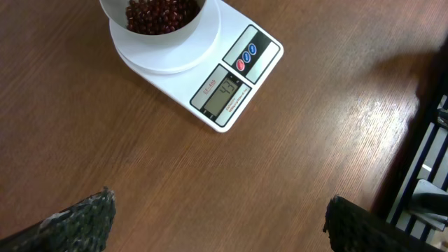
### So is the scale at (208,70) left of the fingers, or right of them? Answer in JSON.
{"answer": "left"}

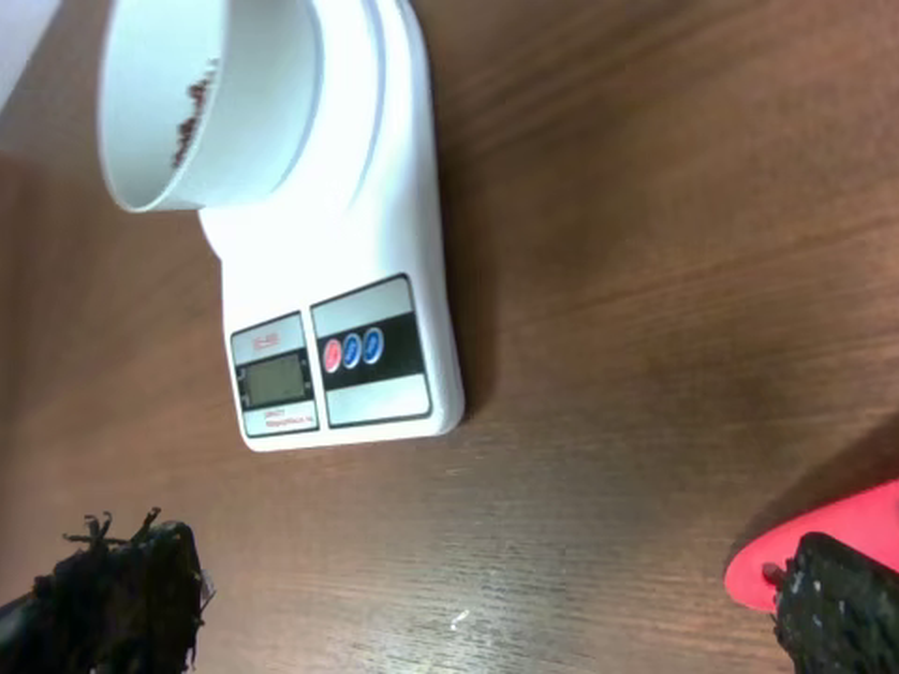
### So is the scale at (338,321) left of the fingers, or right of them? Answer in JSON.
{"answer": "left"}

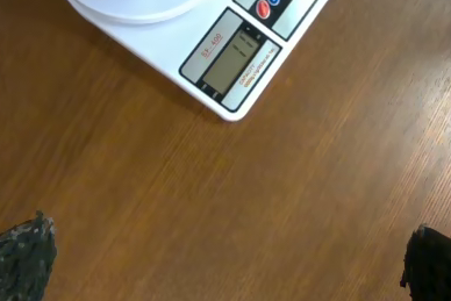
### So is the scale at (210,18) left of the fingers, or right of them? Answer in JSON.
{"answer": "left"}

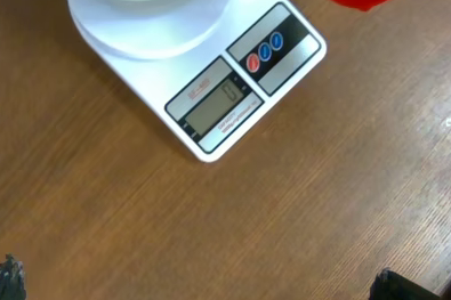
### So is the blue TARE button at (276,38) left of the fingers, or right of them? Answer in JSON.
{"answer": "right"}

